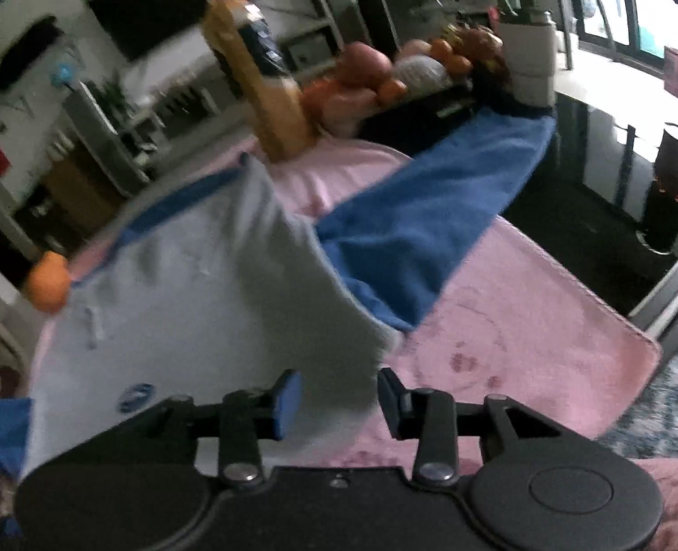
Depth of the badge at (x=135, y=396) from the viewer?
0.27 meters, roughly.
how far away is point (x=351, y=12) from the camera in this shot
1.70 meters, roughly.
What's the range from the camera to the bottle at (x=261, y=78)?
I'd estimate 0.37 meters.
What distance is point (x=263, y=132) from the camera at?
Depth: 0.43 meters.
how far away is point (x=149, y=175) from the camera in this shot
2.05 meters, roughly.
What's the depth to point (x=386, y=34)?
That's 1.74 meters.
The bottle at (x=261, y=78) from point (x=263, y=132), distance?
Estimated: 0.08 meters.
